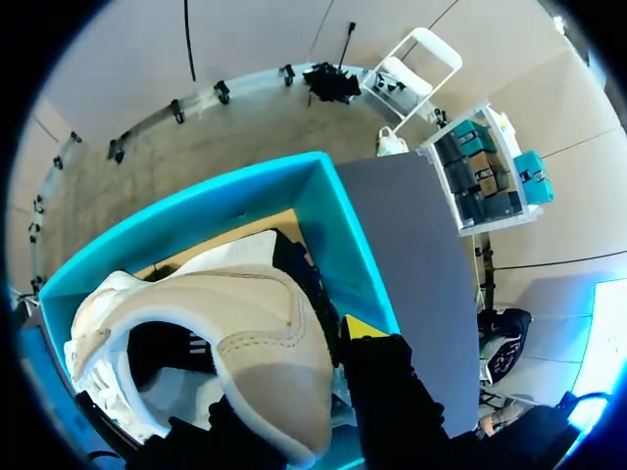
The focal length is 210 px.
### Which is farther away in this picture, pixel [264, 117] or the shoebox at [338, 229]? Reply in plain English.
My answer is pixel [264, 117].

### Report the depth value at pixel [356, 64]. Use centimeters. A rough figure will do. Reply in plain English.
Roughly 124 centimetres.

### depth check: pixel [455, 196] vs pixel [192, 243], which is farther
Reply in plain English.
Looks like pixel [455, 196].

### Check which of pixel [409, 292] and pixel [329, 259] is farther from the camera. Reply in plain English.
Pixel [409, 292] lies farther out.

